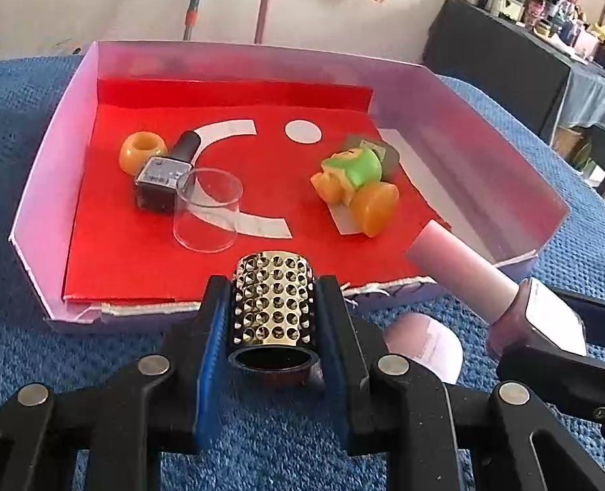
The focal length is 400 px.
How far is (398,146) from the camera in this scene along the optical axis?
1.216ft

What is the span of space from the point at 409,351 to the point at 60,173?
20.7cm

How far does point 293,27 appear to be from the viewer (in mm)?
1270

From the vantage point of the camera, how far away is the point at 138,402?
0.227ft

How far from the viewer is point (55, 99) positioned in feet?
1.003

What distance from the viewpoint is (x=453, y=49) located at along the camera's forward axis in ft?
4.428

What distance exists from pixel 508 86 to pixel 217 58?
120.5 cm

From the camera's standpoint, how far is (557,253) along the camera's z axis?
12.19 inches

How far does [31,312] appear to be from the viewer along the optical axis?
17.3cm

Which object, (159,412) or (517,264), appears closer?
(159,412)

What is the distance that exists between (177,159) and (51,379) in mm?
159

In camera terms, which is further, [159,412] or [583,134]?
[583,134]

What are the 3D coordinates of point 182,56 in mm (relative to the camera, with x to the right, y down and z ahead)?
(-98, -153, 292)

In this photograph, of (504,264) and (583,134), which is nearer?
(504,264)

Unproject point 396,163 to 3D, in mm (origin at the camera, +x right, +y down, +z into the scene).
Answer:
(75, -64, 312)

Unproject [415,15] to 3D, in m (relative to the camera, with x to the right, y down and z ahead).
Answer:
(0.470, -0.893, 1.366)

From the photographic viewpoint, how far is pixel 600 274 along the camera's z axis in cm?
30.3

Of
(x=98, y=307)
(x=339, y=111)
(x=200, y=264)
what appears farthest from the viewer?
(x=339, y=111)

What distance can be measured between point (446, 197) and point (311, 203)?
126 millimetres

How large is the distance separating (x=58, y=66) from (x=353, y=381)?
0.444 m

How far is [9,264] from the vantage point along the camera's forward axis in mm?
186

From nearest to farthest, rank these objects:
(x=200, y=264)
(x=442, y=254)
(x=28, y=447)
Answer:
(x=28, y=447) → (x=442, y=254) → (x=200, y=264)

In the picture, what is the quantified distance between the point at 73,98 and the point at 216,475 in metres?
0.229
